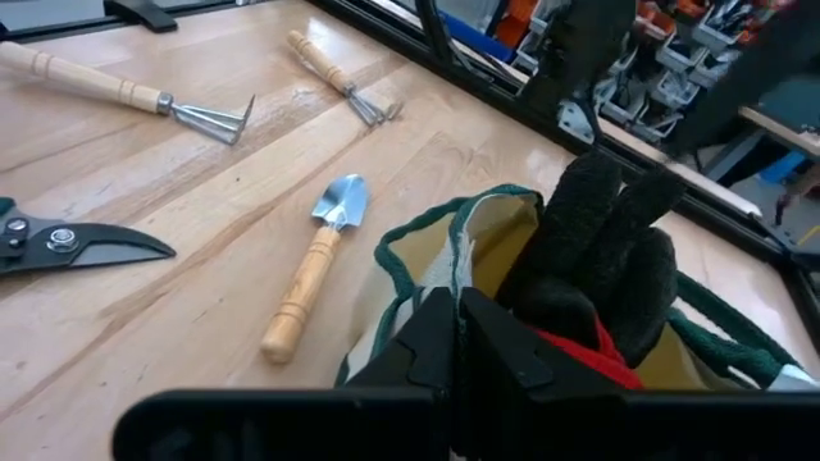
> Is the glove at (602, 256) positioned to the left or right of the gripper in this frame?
I'd say right.
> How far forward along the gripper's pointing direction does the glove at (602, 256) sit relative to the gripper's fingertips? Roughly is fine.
Something like 0.04 meters.
